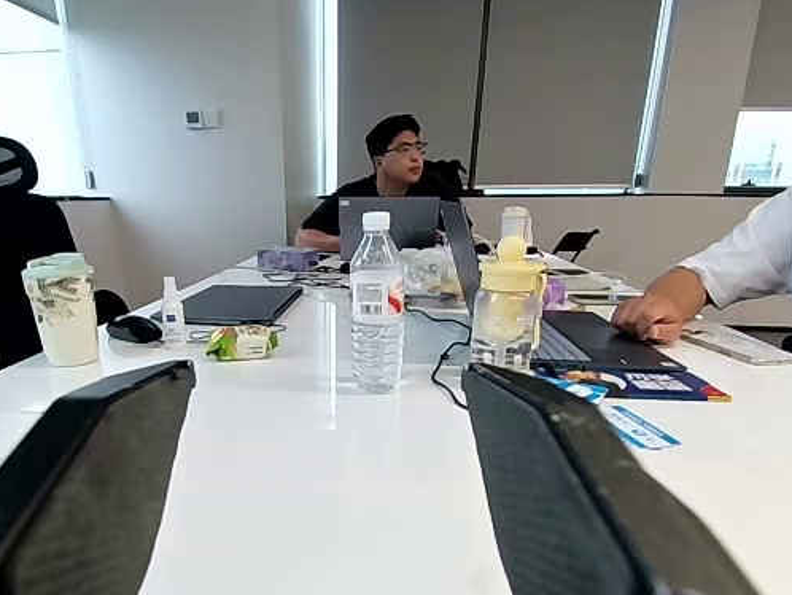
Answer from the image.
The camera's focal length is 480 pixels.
1. how long the cup seen at (58, 280) in real life
157 mm
2. Not the pixel distance, the real one: how far is the cup seen at (58, 280) from the laptop seen at (578, 339)?
794 mm
3. How far does the camera sit from the laptop seen at (578, 339)?
797 mm
4. Need to know the nearer one: the shirt seen at (789, 248) or the cup seen at (58, 280).
The cup
